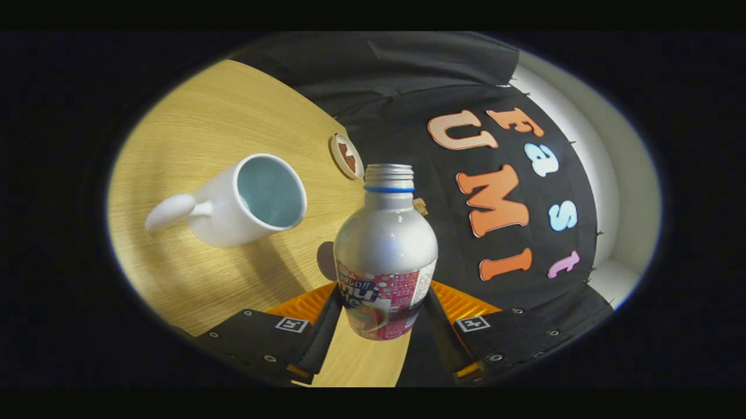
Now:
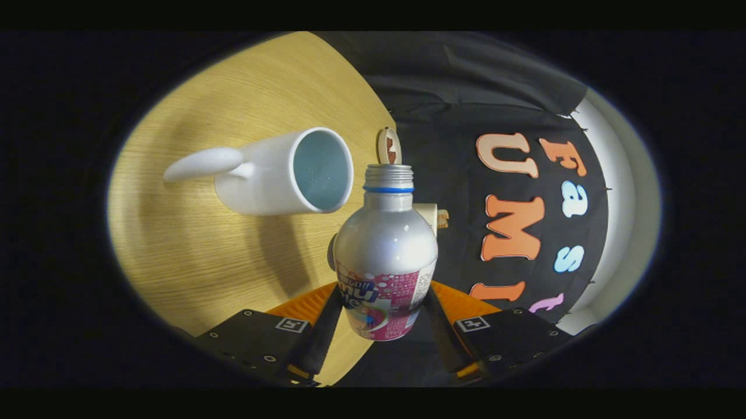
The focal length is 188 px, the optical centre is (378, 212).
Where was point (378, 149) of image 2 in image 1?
[334, 156]
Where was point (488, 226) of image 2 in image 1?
[469, 202]
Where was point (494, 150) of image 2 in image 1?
[447, 131]
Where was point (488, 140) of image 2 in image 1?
[439, 123]
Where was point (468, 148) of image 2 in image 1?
[423, 134]
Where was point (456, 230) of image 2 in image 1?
[438, 214]
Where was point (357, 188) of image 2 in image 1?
[322, 199]
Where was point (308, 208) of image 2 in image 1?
[272, 230]
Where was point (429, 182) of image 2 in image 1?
hidden
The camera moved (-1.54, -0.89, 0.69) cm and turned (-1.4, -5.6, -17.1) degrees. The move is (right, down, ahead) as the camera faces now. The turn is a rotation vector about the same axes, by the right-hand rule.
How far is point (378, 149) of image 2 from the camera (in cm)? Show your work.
Same point in image 1: (334, 156)
Lens distortion: too large to triangulate
Estimated depth ≈ 55.2 cm
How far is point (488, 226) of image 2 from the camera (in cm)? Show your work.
Same point in image 1: (469, 202)
Lens distortion: too large to triangulate
Estimated depth ≈ 67.9 cm
